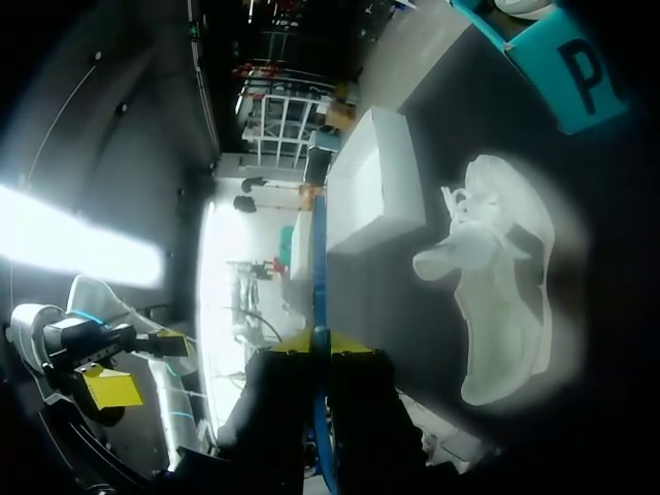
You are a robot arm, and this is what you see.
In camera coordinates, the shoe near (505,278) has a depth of 138 mm.
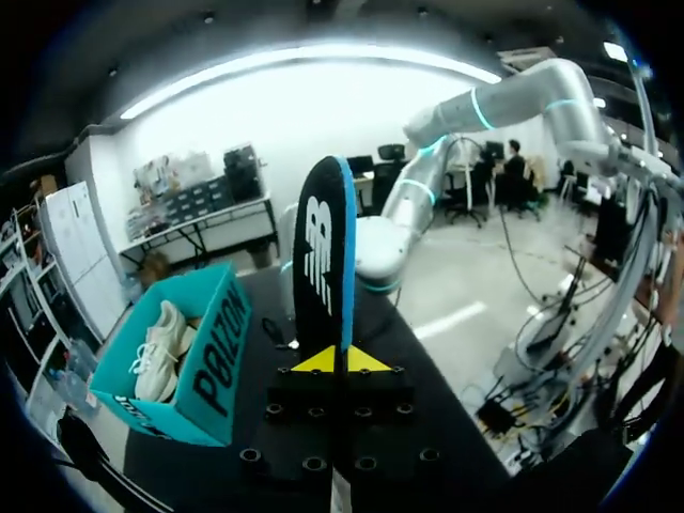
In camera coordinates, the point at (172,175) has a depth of 2159 mm.
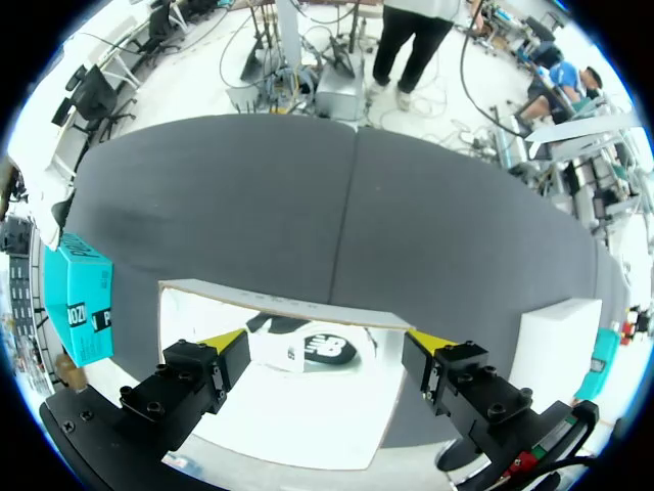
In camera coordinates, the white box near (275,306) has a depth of 278 mm.
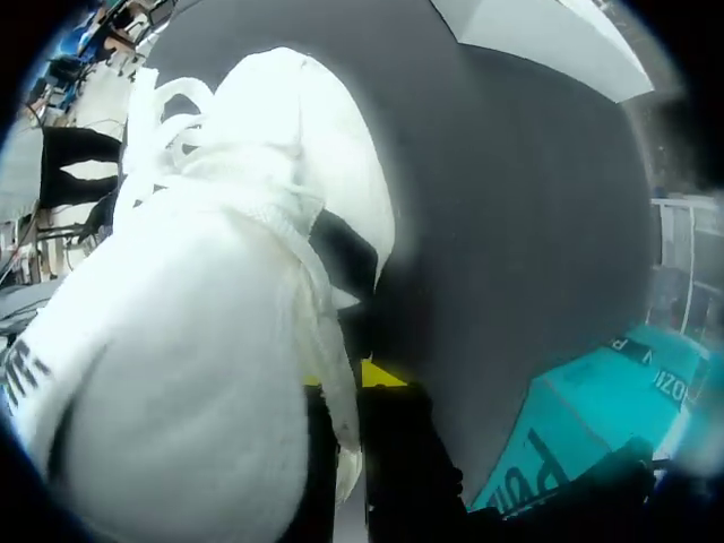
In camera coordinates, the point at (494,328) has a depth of 157 mm.
